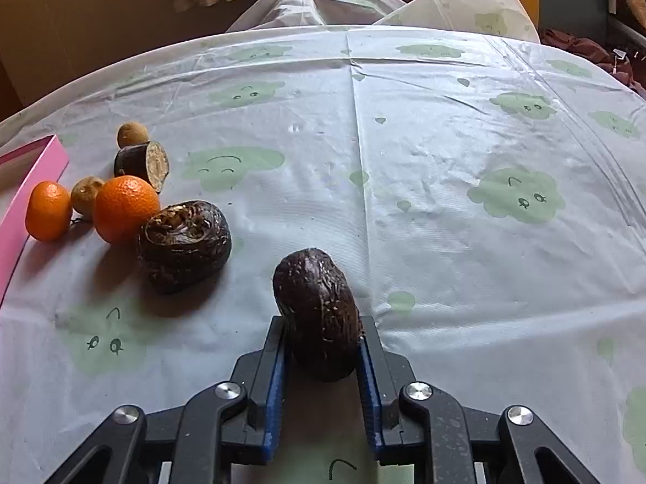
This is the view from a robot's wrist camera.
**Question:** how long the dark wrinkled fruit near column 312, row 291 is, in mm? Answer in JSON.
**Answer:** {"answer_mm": 43}

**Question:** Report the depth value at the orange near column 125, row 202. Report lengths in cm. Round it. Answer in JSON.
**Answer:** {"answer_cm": 15}

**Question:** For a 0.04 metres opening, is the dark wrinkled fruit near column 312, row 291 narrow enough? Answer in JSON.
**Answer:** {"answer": true}

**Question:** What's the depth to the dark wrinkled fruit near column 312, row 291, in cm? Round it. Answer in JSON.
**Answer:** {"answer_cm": 10}

